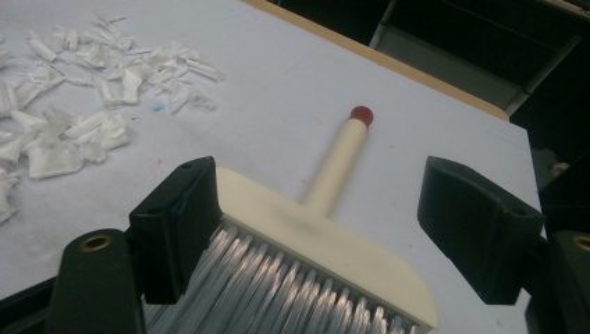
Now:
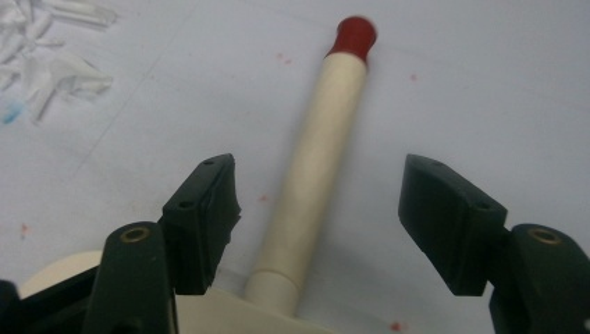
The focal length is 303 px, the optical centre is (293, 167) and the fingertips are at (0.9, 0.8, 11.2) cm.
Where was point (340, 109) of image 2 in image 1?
[352, 145]
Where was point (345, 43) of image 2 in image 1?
[358, 116]
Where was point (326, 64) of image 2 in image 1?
[346, 122]
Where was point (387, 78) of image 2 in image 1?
[378, 142]
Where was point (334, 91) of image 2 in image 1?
[351, 135]
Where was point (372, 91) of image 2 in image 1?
[369, 145]
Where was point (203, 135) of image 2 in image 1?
[270, 144]
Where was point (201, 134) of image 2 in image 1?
[268, 143]
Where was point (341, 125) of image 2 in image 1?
[352, 153]
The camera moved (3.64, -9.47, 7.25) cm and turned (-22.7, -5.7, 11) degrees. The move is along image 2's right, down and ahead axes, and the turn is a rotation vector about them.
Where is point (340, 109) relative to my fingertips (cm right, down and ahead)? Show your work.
Match in image 1: (352, 145)
Lens distortion: small
Without the rotation = (352, 145) rotated by (22.7, 5.7, -11) degrees = (375, -5)
Disparity in y = -5 - 109 = -114 px
Pixels from centre = -5 - 167 = -172 px
Depth = (focal length * move down - pixels from centre * move ahead) / disparity = (303 * (-9.47) - (-172) * 7.25) / (-114) = (-2869.41 - (-1247)) / (-114) = -1622.41 / (-114) = 14.2 cm
Right of the camera = (x - centre x) * depth / focal length = (340 - 293) * 14.2 / 303 = 2.2 cm
Down from the camera = (y - centre y) * depth / focal length = (109 - 167) * 14.2 / 303 = -2.7 cm
From the fingertips = (right, down, depth) - fingertips = (2.2, -2.7, 14.2) - (0.9, 0.8, 11.2) = (1.3, -3.5, 3.0) cm
Between the fingers? no
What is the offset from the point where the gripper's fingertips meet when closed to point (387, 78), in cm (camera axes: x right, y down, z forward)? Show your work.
Match in image 1: (378, 142)
Lens distortion: small
Without the rotation = (378, 142) rotated by (22.7, 5.7, -11) degrees = (406, -16)
Disparity in y = -16 - 78 = -94 px
Pixels from centre = -16 - 167 = -183 px
Depth = (focal length * move down - pixels from centre * move ahead) / disparity = (303 * (-9.47) - (-183) * 7.25) / (-94) = (-2869.41 - (-1326.75)) / (-94) = -1542.66 / (-94) = 16.4 cm
Right of the camera = (x - centre x) * depth / focal length = (387 - 293) * 16.4 / 303 = 5.1 cm
Down from the camera = (y - centre y) * depth / focal length = (78 - 167) * 16.4 / 303 = -4.8 cm
From the fingertips = (right, down, depth) - fingertips = (5.1, -4.8, 16.4) - (0.9, 0.8, 11.2) = (4.2, -5.6, 5.2) cm
Between the fingers? no
